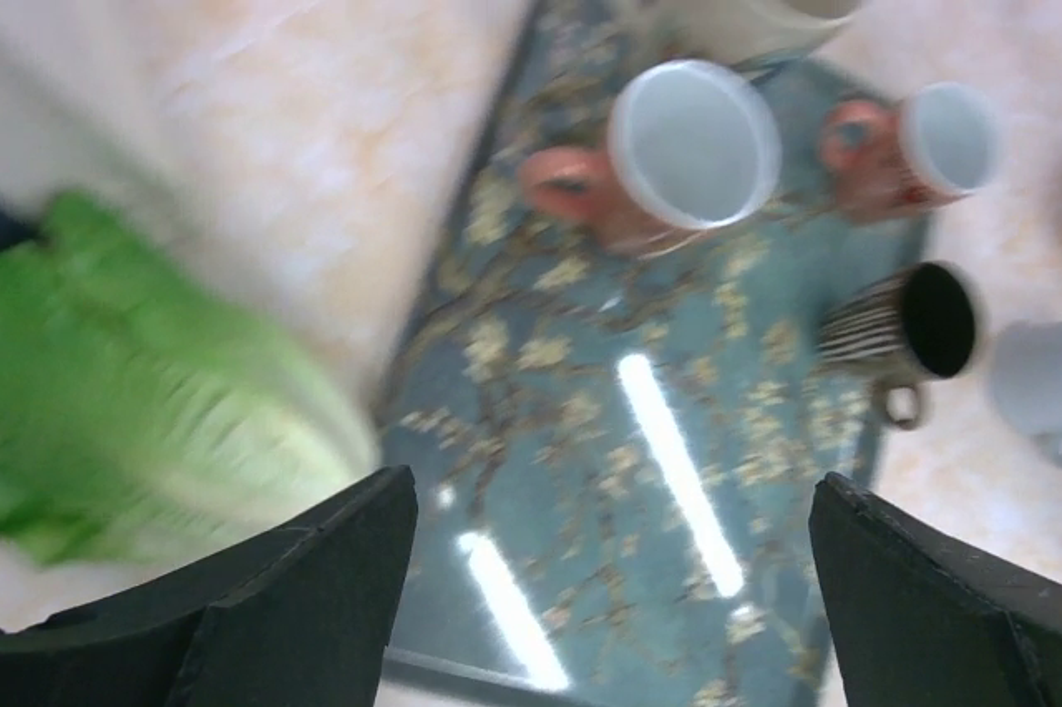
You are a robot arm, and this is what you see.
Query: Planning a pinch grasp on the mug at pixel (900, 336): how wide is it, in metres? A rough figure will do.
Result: about 0.07 metres
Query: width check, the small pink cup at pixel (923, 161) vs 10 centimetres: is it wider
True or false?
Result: false
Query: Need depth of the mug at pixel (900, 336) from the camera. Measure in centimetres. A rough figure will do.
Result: about 39 centimetres
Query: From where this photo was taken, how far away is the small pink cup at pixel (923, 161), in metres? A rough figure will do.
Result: about 0.40 metres
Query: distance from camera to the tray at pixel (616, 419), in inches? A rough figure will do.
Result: about 17 inches
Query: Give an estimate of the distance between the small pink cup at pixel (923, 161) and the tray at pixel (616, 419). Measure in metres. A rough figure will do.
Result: about 0.23 metres
